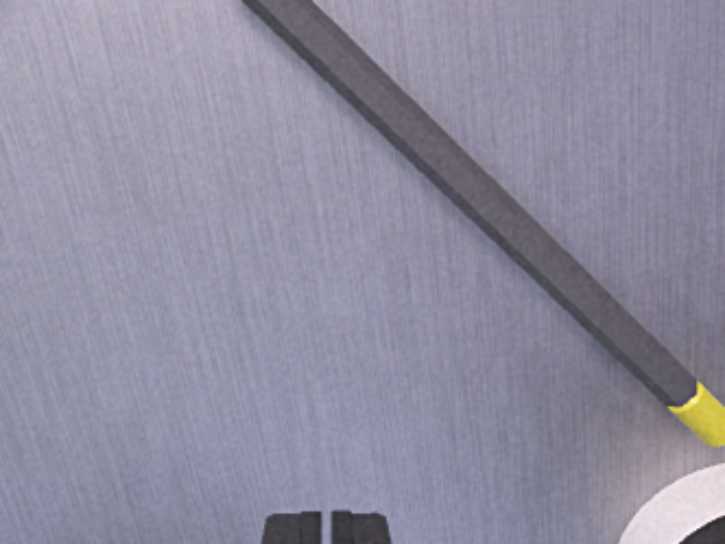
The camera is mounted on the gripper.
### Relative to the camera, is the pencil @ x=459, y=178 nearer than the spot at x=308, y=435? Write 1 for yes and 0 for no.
1

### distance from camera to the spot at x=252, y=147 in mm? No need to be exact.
139

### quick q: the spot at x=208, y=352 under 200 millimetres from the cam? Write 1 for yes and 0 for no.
1

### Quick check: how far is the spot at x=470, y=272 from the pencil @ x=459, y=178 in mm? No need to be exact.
22

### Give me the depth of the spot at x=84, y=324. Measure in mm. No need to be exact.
148

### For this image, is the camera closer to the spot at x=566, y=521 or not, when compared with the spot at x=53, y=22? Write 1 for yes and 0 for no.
0

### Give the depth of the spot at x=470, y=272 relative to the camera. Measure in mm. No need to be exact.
149

